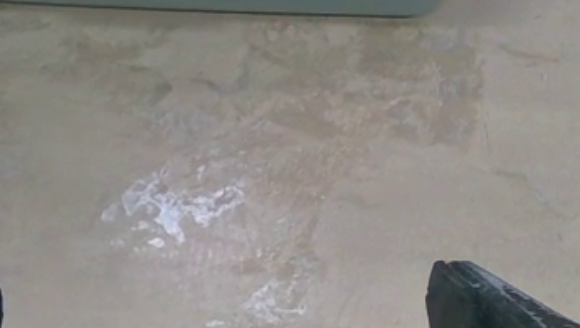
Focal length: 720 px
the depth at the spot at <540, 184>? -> about 39.3 centimetres
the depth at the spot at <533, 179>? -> about 39.4 centimetres
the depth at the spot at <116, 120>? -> about 42.1 centimetres
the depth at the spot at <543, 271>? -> about 37.2 centimetres
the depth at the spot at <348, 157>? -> about 40.4 centimetres
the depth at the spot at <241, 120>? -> about 41.7 centimetres
